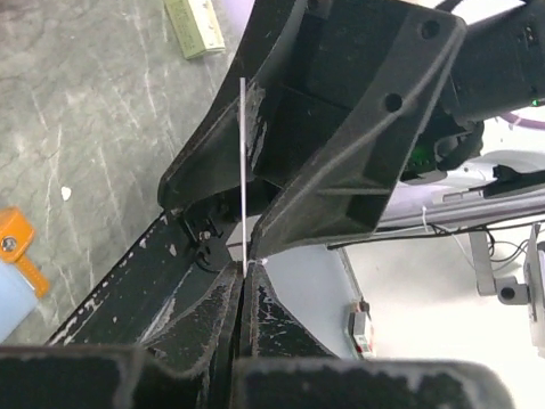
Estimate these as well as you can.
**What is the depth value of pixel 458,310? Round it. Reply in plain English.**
About 101 centimetres from the camera.

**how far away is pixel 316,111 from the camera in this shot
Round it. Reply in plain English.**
Estimated at 21 centimetres.

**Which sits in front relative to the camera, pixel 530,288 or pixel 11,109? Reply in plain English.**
Pixel 11,109, it seems.

